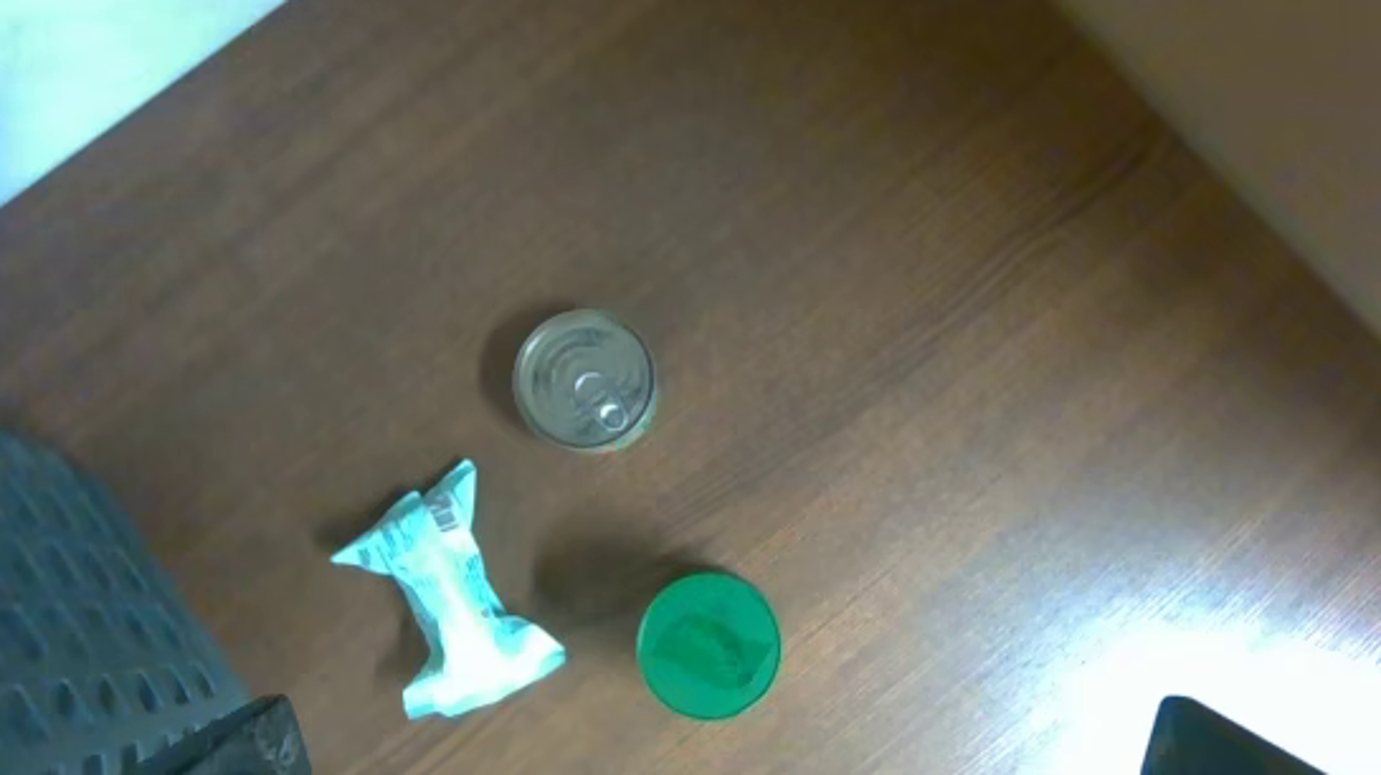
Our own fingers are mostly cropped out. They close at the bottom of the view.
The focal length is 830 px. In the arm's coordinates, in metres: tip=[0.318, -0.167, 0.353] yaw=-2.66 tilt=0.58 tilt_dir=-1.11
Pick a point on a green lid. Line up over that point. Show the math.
Green lid: at (713, 639)
Where the gripper would land: (722, 611)
Gap right in the picture ≈ -0.004 m
Gap up in the picture ≈ -0.012 m
Picture right, in the arm's axes = (cos(yaw), sin(yaw)) = (cos(-2.66), sin(-2.66)) = (-0.886, -0.463)
Picture up, in the arm's axes = (-sin(yaw), cos(yaw)) = (0.463, -0.886)
Move = gap right · picture right + gap up · picture up = -0.004 · (-0.886, -0.463) + (-0.012) · (0.463, -0.886) = (-0.002, 0.012) m
Target = tip + move = (0.318, -0.167) + (-0.002, 0.012) = (0.316, -0.155) m
Length of the move = √((-0.002)² + 0.012²) = 0.012 m
Lined up before moving (within 0.02 m)? 0.012 < 0.02, so yes
